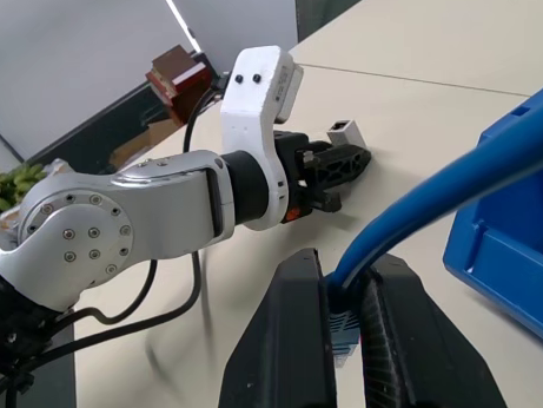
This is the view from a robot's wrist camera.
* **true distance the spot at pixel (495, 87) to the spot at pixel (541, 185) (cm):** 20
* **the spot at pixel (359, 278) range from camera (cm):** 8
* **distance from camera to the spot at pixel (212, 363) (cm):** 29
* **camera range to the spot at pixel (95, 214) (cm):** 24
